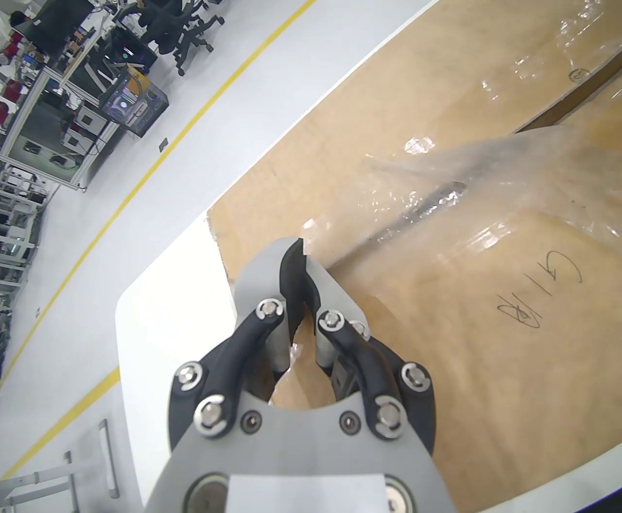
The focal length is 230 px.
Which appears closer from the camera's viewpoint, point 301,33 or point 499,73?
point 499,73

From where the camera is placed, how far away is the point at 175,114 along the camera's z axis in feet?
6.776

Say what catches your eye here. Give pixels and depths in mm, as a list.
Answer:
- lifted tape [437, 183]: 115 mm

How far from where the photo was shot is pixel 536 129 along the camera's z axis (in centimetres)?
10.0

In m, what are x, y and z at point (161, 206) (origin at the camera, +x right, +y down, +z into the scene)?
(-1.086, -0.408, 1.751)

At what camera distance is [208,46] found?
2068 millimetres

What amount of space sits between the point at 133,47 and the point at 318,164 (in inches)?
169.10

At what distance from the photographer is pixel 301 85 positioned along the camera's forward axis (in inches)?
54.29

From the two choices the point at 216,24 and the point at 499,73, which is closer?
the point at 499,73

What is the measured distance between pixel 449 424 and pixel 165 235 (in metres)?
1.859

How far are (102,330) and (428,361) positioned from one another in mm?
2329

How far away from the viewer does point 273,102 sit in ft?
4.766

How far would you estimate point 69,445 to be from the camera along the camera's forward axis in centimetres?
159.6

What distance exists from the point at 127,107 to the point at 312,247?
2.964 meters

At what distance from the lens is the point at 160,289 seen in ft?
1.588

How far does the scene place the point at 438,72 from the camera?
0.440ft

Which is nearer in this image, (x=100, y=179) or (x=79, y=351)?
(x=79, y=351)

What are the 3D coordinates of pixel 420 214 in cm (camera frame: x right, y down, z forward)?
(6.0, -2.3, 11.7)
